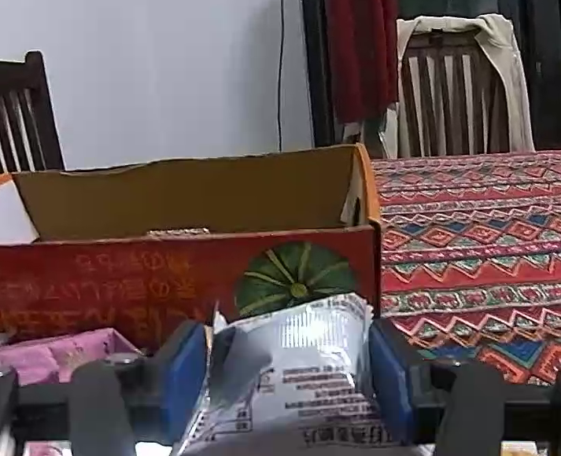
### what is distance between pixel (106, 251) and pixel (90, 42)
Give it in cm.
Straight line: 154cm.

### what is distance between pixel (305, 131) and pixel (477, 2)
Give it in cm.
Straight line: 81cm.

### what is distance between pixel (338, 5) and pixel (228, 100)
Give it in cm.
Straight line: 63cm.

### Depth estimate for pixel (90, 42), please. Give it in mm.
The depth is 1621mm.

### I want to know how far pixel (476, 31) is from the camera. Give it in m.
Around 1.61m.

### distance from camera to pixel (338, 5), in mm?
1558mm, roughly.

